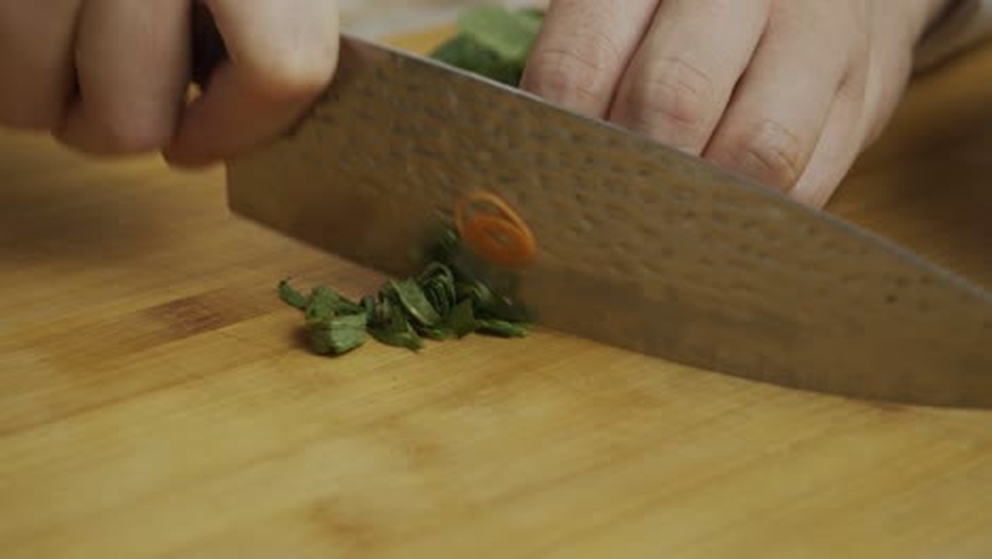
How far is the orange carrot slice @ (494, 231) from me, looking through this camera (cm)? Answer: Depth: 39.6 cm.
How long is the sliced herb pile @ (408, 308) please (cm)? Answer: 4.3 cm.
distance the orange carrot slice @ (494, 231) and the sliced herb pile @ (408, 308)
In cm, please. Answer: Best guess: 2.1 cm.
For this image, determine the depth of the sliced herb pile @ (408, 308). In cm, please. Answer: I'd estimate 39.4 cm.
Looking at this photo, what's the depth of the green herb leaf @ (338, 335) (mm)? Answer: It's 386 mm away.
